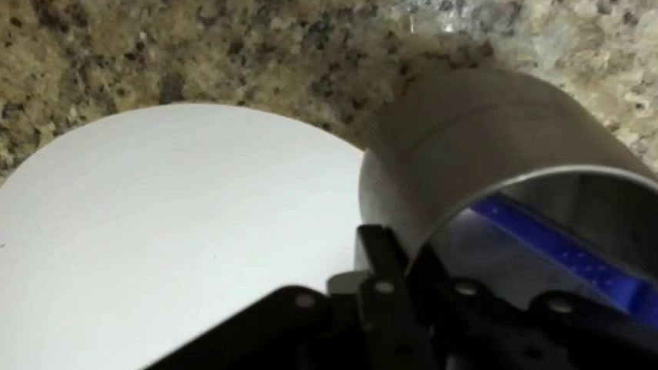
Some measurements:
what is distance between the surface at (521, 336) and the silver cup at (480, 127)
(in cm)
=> 7.4 centimetres.
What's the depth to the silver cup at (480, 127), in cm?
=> 16.3 centimetres.
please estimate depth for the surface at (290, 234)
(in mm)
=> 286 millimetres.
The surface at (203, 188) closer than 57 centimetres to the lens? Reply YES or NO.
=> YES.
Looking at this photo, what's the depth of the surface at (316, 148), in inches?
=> 10.4 inches.
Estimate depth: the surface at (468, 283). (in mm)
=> 132 millimetres.
